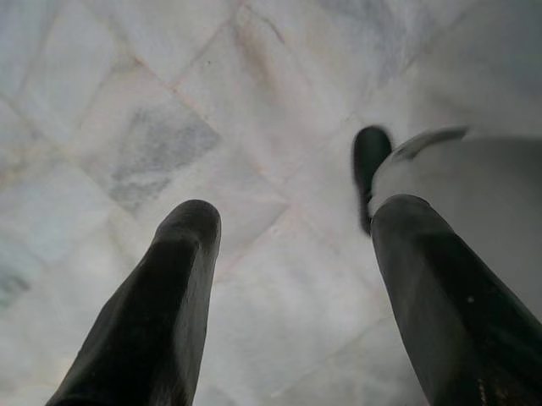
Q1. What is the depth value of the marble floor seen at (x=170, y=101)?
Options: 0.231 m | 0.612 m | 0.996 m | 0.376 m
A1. 0.612 m

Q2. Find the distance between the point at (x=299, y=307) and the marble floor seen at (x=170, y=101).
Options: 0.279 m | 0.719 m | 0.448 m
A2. 0.448 m

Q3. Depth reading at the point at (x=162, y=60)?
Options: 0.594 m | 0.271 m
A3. 0.594 m

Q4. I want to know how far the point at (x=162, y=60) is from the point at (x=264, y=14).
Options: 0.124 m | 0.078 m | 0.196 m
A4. 0.196 m

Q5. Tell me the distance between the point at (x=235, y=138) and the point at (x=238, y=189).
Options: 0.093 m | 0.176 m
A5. 0.093 m

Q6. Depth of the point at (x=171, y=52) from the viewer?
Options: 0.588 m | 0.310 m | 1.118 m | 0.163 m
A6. 0.588 m

